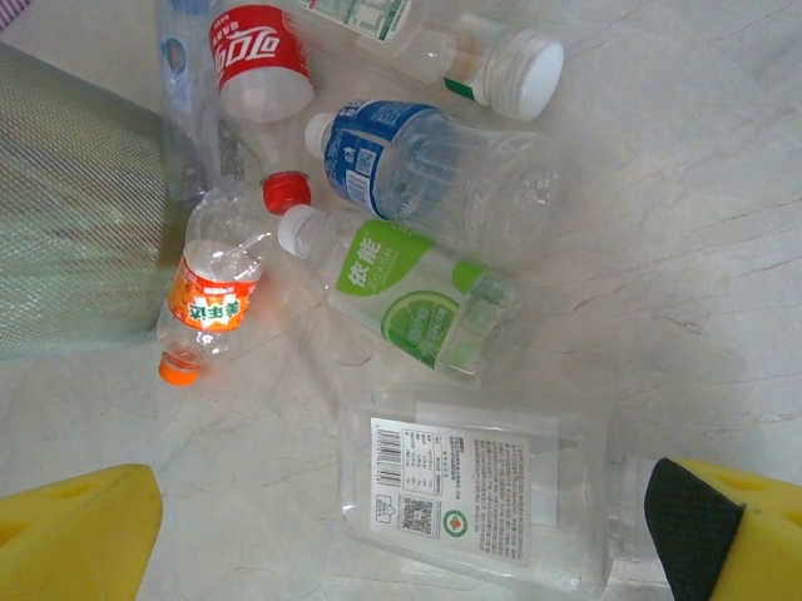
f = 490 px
1. A horizontal line sweeps down the photo from the top edge. Which of the red-label bottle at pixel <256, 58> or the green-label bottle at pixel <414, 294> does it touch first?
the red-label bottle
2. Spin the picture half a turn in its own plane. Which side of the red-label bottle at pixel <256, 58> is the green-label bottle at pixel <414, 294> on then, right or left?
left
3. Moving the center of a region of interest from the red-label bottle at pixel <256, 58> over to the green-label bottle at pixel <414, 294>, is the horizontal move to the right or left?
right
4. Reading the image from its top edge downward, does the green-label bottle at pixel <414, 294> come before the blue-label bottle at pixel <426, 164>?
no
